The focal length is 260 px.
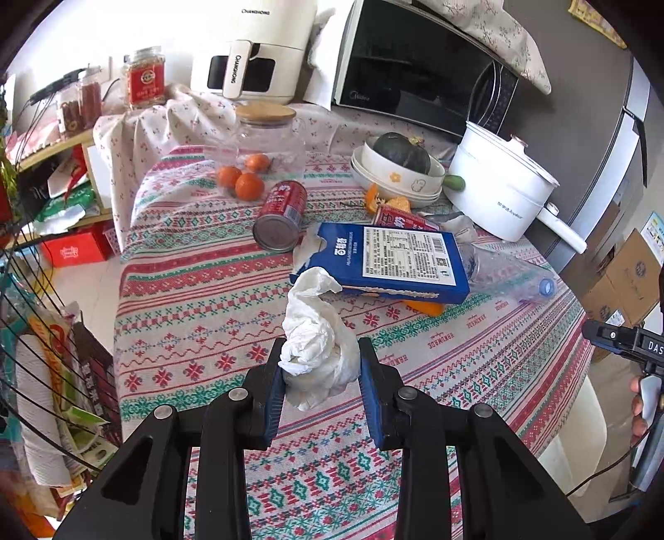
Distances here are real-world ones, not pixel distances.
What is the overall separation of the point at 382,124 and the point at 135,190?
52.5 cm

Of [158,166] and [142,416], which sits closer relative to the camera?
[142,416]

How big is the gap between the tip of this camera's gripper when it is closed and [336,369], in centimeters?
2.7

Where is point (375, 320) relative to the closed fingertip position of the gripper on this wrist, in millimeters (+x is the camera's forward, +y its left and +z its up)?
(114, -50, -4)

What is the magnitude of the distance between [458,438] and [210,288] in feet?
0.756

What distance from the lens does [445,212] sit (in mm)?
428

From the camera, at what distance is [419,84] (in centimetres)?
36.4

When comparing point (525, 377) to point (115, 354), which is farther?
point (525, 377)

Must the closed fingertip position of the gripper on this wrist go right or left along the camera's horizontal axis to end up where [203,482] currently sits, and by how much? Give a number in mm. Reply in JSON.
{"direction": "left", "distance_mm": 28}

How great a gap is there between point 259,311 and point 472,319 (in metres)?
0.244

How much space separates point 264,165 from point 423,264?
0.298 m

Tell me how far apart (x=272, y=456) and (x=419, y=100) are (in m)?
0.592

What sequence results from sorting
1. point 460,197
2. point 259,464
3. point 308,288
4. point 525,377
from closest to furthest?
point 308,288 < point 259,464 < point 525,377 < point 460,197

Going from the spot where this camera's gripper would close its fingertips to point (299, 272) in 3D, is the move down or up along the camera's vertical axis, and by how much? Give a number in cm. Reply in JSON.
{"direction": "up", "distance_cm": 4.2}

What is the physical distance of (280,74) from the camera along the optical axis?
37.5 cm

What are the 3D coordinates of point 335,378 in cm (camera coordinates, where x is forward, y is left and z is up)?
(10.5, -0.4, -4.2)

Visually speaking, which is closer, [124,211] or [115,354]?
[115,354]

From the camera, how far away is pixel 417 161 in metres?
0.338

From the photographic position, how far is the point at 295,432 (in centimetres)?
16.2

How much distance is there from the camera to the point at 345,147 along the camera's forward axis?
0.479 metres

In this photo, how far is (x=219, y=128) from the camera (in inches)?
14.96

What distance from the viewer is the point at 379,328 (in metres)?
0.239

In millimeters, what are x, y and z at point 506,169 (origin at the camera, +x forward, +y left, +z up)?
(322, -309, 188)

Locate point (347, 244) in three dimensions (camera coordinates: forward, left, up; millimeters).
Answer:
(257, -23, 36)

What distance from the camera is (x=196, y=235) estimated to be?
10.65 inches

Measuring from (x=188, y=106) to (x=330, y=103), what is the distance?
265 millimetres

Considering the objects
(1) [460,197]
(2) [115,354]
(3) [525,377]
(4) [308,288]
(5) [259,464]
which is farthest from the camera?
(1) [460,197]
